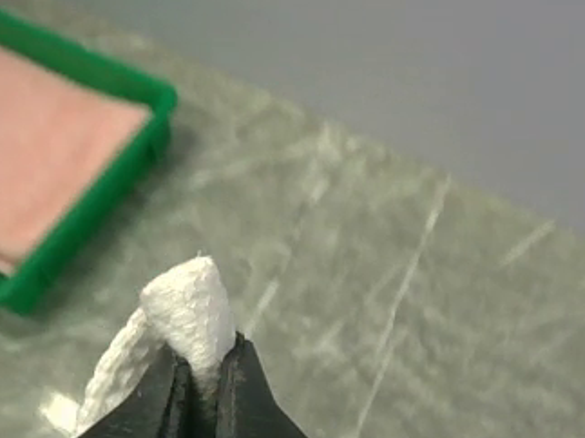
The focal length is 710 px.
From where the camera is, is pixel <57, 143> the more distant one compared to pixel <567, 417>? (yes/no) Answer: Yes.
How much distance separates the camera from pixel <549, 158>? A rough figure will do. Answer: 22 inches.
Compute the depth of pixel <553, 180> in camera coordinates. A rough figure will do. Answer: 23 inches.
